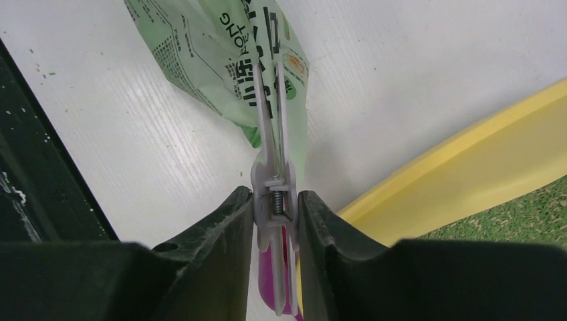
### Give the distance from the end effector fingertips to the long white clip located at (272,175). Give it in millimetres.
10 mm

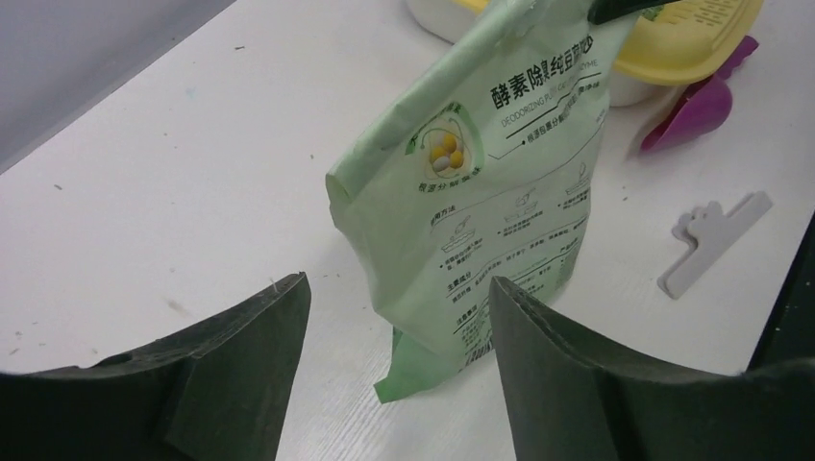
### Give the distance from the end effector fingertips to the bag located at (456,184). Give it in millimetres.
84 mm

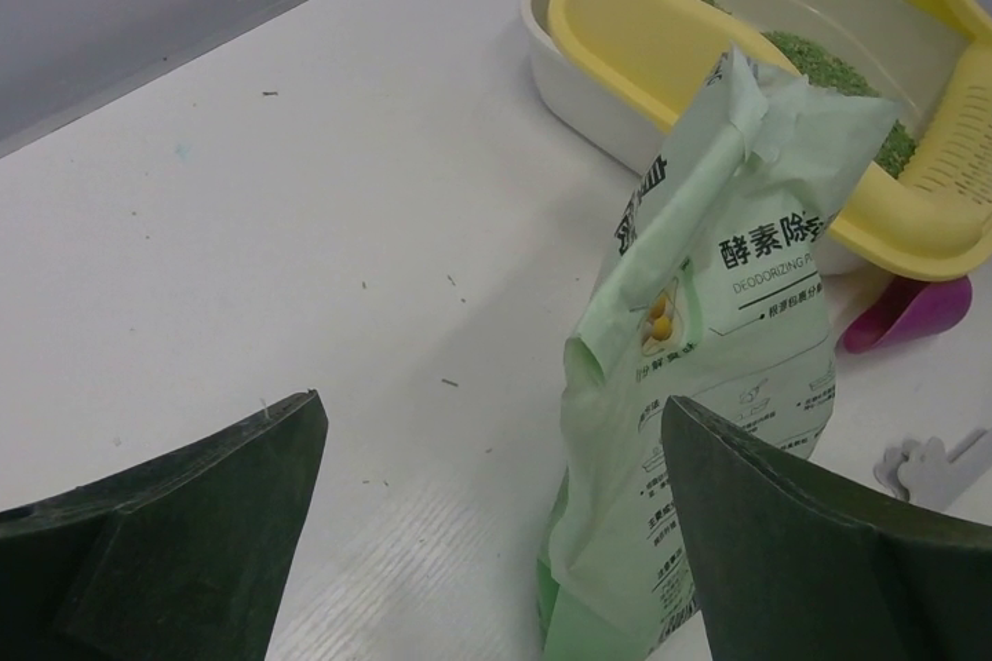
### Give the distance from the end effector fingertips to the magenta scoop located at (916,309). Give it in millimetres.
362 mm

